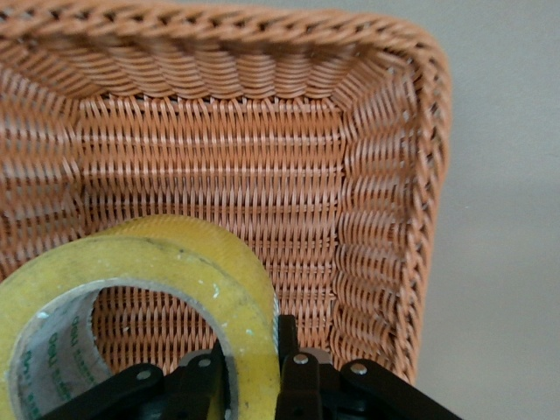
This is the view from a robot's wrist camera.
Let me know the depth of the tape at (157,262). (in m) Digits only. 0.106
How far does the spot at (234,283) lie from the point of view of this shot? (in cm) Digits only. 11.0
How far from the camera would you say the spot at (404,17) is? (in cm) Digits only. 22.2
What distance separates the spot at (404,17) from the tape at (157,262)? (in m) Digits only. 0.221
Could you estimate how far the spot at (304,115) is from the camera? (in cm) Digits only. 21.9
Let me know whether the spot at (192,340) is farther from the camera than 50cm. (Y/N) N
